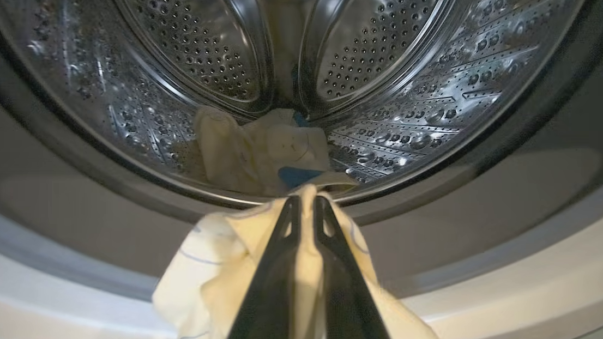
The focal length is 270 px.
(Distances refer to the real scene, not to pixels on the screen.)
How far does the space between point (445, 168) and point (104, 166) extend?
0.234 meters

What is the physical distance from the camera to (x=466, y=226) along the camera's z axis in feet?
0.536

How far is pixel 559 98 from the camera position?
0.437 ft

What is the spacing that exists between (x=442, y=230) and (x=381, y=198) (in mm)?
54

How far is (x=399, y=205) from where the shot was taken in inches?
7.98

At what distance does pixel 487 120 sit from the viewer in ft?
0.586

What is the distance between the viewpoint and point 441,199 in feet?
0.609

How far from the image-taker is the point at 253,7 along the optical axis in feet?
1.179

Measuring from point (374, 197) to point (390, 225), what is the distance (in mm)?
31

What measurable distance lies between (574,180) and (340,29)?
1.102ft

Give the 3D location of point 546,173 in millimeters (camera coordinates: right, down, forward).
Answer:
(135, 2, 138)

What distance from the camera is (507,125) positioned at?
0.165m

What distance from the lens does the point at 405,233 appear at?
184mm

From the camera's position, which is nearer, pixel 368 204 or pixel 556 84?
pixel 556 84

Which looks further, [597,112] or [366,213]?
[366,213]

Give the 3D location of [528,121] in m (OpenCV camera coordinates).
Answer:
(0.137, -0.029, 0.152)

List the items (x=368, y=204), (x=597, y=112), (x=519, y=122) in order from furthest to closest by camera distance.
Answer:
(x=368, y=204) → (x=519, y=122) → (x=597, y=112)
